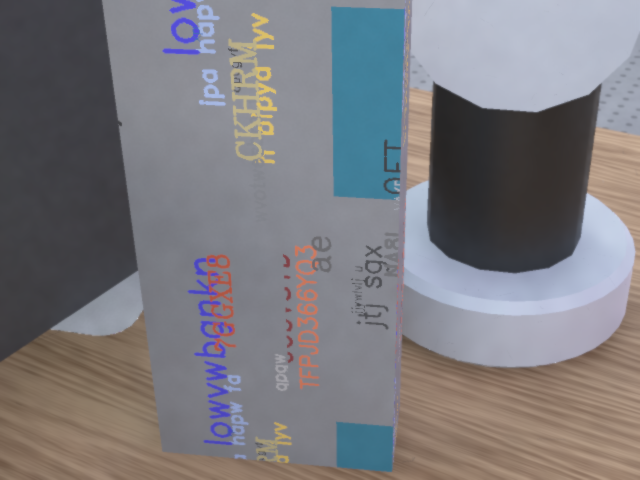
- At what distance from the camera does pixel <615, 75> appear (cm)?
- 221.0 centimetres
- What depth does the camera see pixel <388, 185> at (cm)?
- 33.7 centimetres
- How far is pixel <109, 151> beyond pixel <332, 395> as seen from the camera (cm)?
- 9.1 centimetres
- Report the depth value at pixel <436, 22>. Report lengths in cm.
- 38.6 centimetres
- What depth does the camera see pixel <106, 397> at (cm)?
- 44.4 centimetres
